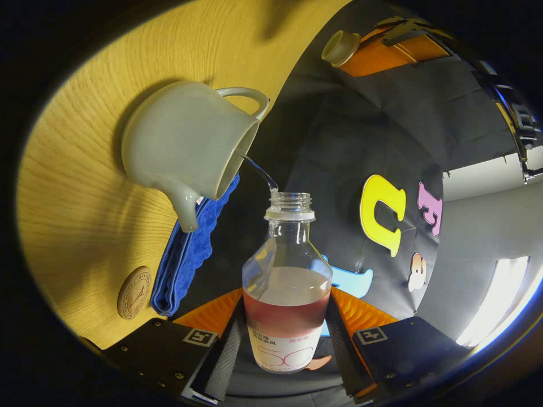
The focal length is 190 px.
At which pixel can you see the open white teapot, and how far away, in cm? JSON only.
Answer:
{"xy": [187, 150], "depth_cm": 8.2}

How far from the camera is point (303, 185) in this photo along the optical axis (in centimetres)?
55.3

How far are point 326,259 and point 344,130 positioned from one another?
1.848 ft

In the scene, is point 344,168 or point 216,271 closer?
point 216,271

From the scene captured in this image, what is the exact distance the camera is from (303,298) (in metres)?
0.090

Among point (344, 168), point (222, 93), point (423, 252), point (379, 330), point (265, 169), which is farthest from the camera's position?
point (423, 252)

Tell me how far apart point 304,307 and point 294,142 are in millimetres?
573

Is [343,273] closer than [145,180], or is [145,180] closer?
[145,180]

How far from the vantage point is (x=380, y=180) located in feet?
2.124

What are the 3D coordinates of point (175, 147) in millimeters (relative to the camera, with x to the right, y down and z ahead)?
(-50, -32, 79)

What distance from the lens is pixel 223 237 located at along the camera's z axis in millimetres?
481

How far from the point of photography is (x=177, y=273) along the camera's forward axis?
0.254m

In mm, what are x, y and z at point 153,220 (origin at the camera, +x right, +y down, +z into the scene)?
(-142, 21, 182)

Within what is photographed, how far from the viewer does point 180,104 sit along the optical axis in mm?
72

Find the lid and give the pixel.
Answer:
(340, 48)

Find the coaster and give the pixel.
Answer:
(133, 293)

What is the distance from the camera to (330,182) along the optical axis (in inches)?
22.84

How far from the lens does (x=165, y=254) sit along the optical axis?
24.0cm

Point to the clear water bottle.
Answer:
[286, 282]

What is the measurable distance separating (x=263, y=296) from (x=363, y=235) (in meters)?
0.605

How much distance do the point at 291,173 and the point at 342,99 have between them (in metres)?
0.536
